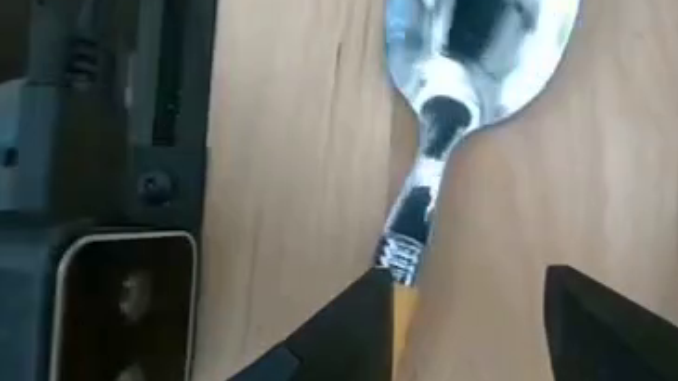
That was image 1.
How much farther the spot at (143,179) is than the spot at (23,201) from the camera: 32 mm.
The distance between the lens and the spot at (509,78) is 128 mm.
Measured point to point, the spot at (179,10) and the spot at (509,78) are 83 mm apart.
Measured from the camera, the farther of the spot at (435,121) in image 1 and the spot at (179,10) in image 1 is the spot at (179,10) in image 1.
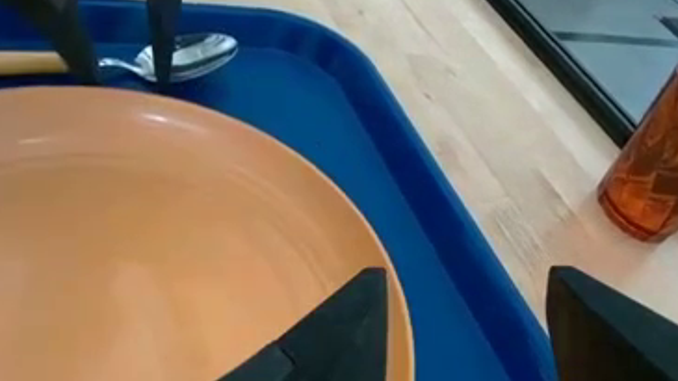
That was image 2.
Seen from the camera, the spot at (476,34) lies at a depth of 543 mm.
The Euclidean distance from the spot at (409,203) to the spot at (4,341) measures 214 mm.
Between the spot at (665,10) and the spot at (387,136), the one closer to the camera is the spot at (387,136).
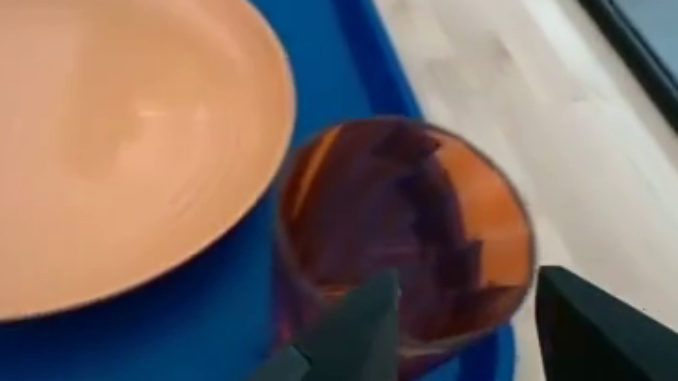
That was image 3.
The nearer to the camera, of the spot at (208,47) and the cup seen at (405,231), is the cup seen at (405,231).
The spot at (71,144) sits 310 mm from the camera.
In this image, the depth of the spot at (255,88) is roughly 332 mm.
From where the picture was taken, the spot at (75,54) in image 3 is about 343 mm away.
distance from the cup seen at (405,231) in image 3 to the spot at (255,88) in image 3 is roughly 148 mm
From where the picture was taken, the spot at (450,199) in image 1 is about 138 mm away.
